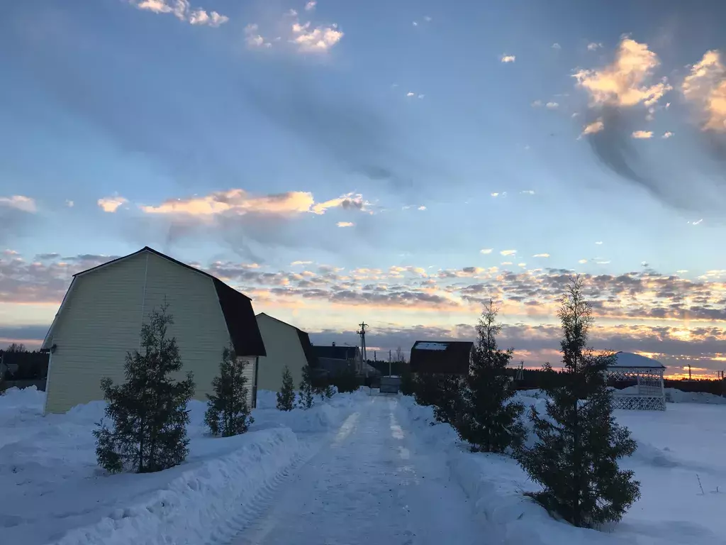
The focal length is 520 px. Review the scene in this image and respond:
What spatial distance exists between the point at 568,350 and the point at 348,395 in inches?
1589

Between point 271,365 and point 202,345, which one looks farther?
point 271,365

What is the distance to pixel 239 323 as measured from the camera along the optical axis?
28.7m

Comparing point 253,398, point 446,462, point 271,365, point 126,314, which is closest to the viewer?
point 446,462

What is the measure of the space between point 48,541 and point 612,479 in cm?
741

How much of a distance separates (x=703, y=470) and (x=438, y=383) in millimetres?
9926

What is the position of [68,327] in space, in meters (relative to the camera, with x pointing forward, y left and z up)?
(25.69, 14.63, -2.73)

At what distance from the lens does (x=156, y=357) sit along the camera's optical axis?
35.4 ft

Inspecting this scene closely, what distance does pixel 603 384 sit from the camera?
8.12 m

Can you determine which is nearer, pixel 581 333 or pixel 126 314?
pixel 581 333

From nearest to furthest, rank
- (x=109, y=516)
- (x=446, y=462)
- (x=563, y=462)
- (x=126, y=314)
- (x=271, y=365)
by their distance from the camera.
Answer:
(x=109, y=516) < (x=563, y=462) < (x=446, y=462) < (x=126, y=314) < (x=271, y=365)

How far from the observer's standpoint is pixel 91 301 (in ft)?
84.6

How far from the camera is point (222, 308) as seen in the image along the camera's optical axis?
84.2ft

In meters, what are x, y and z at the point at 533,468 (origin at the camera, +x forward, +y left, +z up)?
(8.21, -2.71, -3.11)

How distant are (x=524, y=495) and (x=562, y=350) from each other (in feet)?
8.25

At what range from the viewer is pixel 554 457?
8.05m

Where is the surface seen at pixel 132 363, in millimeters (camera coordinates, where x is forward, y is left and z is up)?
(10531, 4698, -1855)

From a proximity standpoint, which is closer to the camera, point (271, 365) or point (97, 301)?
point (97, 301)

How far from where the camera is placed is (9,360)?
78.2m

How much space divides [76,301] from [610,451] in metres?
25.6

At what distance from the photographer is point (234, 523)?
26.5ft

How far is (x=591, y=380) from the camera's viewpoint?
8.14 metres

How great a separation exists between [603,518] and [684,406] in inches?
2292
